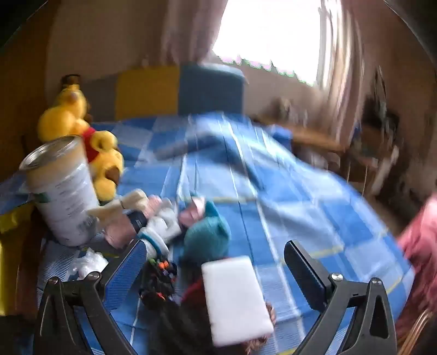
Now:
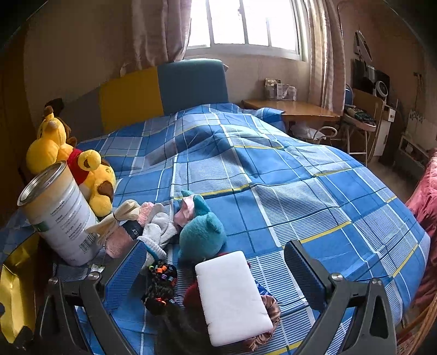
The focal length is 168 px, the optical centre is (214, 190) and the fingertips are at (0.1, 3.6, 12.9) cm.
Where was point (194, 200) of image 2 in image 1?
[206, 202]
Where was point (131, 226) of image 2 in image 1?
[135, 216]
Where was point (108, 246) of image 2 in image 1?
[108, 232]
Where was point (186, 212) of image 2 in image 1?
[194, 213]
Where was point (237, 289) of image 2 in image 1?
[242, 292]
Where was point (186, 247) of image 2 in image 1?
[191, 247]
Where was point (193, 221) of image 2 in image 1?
[202, 222]
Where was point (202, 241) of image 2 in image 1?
[210, 243]
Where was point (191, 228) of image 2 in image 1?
[201, 228]
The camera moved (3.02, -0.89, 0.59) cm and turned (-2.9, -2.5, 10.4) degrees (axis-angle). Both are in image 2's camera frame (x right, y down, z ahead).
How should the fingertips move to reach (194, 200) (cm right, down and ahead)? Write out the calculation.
Same point in image 1: (206, 202)
Lens distortion: small
With the camera's turn undone = (206, 202) rotated by (2.9, 2.5, -10.4) degrees = (215, 194)
Disparity in x = 215 - 194 = 21 px
Pixels from centre = 215 - 214 = 1 px
Depth = (focal length · move right - pixels from centre · move ahead) / disparity = (168 · 3.02 - 1 · 0.59) / 21 = (507.36 - 0.59) / 21 = 506.77 / 21 = 24.1 cm
Right of the camera = (x - centre x) · depth / focal length = (194 - 214) · 24.1 / 168 = -2.9 cm
Down from the camera = (y - centre y) · depth / focal length = (200 - 190) · 24.1 / 168 = 1.4 cm
From the fingertips = (right, down, depth) - fingertips = (-2.9, 1.4, 24.1) - (0.1, 3.6, 12.9) = (-3.0, -2.2, 11.2) cm
Between the fingers? no
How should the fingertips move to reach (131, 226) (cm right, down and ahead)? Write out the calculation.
Same point in image 1: (135, 216)
Lens distortion: too large to triangulate
Depth by eye ≈ 25.3 cm
Right of the camera ≈ -14.0 cm
Down from the camera ≈ 6.1 cm
From the fingertips = (right, down, depth) - fingertips = (-14.0, 6.1, 25.3) - (0.1, 3.6, 12.9) = (-14.1, 2.5, 12.4) cm
Between the fingers? no
